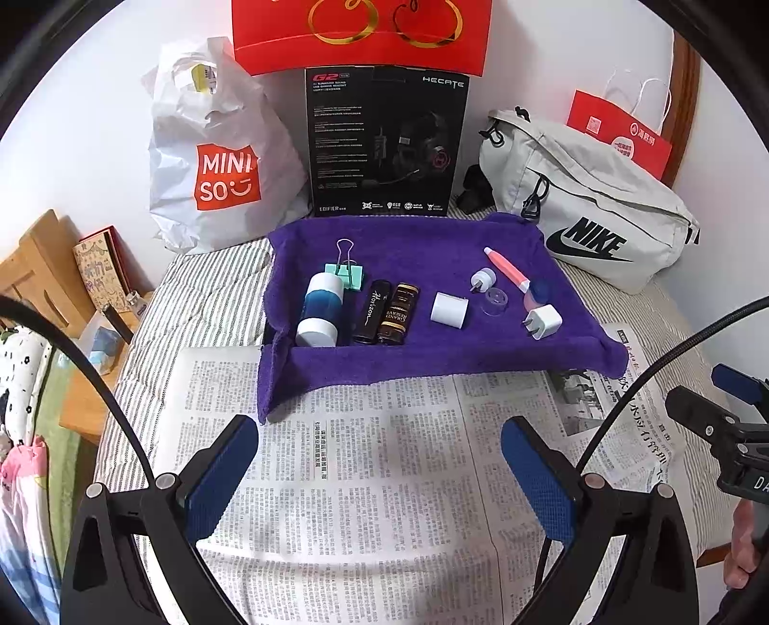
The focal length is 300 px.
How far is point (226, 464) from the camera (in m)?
0.079
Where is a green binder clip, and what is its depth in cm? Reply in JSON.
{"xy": [347, 274], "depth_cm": 31.2}
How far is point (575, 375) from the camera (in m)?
0.259
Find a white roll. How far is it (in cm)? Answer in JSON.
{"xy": [450, 310], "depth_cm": 27.1}
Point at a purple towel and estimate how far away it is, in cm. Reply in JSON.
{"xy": [423, 356], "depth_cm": 23.3}
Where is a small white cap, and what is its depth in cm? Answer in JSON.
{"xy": [482, 279], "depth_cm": 30.8}
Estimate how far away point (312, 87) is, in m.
0.263
